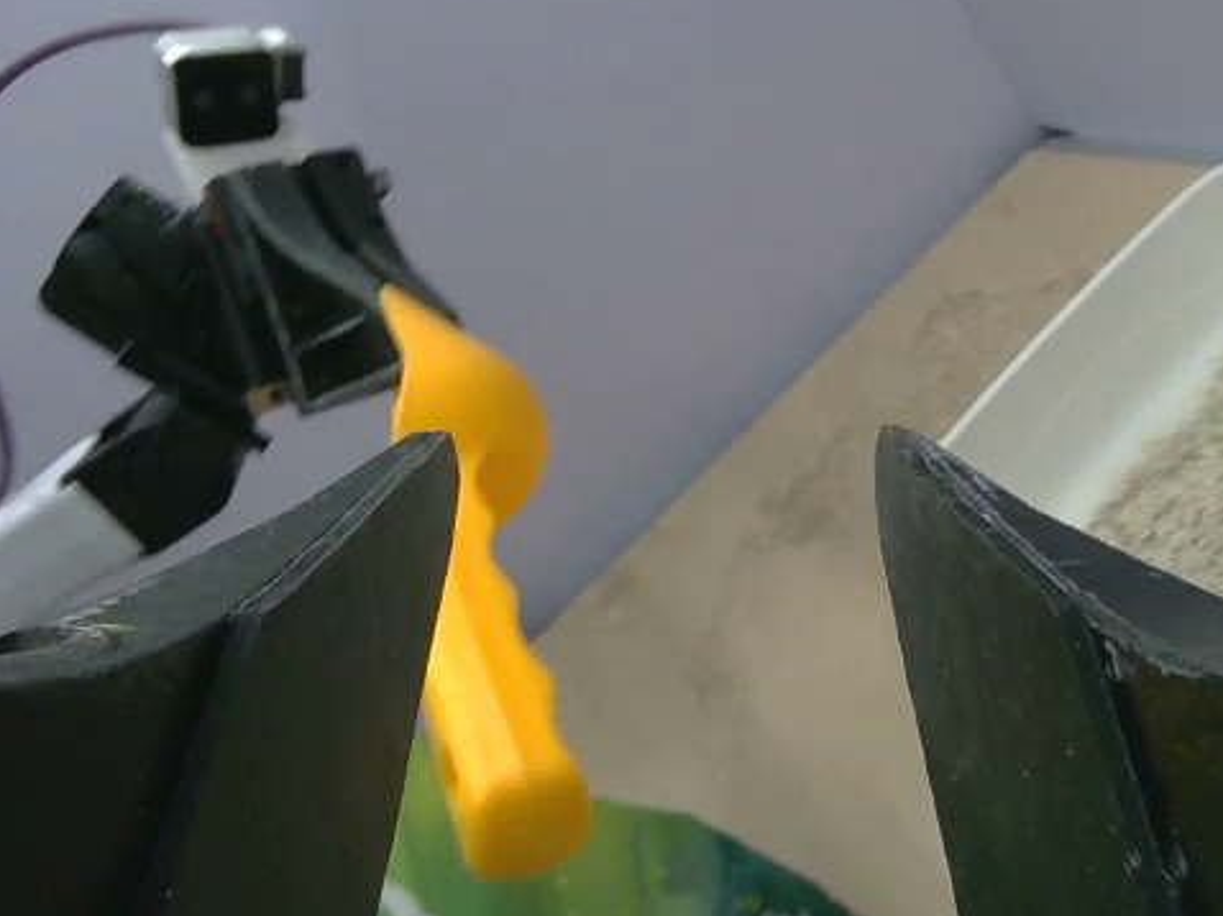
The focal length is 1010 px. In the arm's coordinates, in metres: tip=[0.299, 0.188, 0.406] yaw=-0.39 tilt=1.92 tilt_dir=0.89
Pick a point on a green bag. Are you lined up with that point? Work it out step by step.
Green bag: pixel (653, 866)
Going straight down, the gripper lands: below the picture
Error right in the picture ≈ -0.165 m
Error up in the picture ≈ 0.130 m
Picture right, in the arm's axes = (cos(yaw), sin(yaw)) = (cos(-0.39), sin(-0.39)) = (0.925, -0.380)
Picture up, in the arm's axes = (-sin(yaw), cos(yaw)) = (0.380, 0.925)
Move = error right * picture right + error up * picture up = -0.165 * (0.925, -0.380) + 0.130 * (0.380, 0.925) = (-0.103, 0.183) m
Goal = tip + move = (0.299, 0.188) + (-0.103, 0.183) = (0.196, 0.371) m
Length of the move = sqrt((-0.103)^2 + 0.183^2) = 0.210 m
Lined up (within 0.02 m)? 0.210 >= 0.02, so no
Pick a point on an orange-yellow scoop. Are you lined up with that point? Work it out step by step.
Orange-yellow scoop: pixel (515, 789)
Going straight down, the gripper lands: below the picture
Error right in the picture ≈ -0.057 m
Error up in the picture ≈ -0.008 m (as if seen from straight overhead; perspective puts the point's pixel above the landing spot)
Picture right, in the arm's axes = (cos(yaw), sin(yaw)) = (cos(-0.39), sin(-0.39)) = (0.925, -0.380)
Picture up, in the arm's axes = (-sin(yaw), cos(yaw)) = (0.380, 0.925)
Move = error right * picture right + error up * picture up = -0.057 * (0.925, -0.380) + (-0.008) * (0.380, 0.925) = (-0.056, 0.014) m
Goal = tip + move = (0.299, 0.188) + (-0.056, 0.014) = (0.243, 0.202) m
Length of the move = sqrt((-0.056)^2 + 0.014^2) = 0.058 m
Lined up (within 0.02 m)? 0.058 >= 0.02, so no
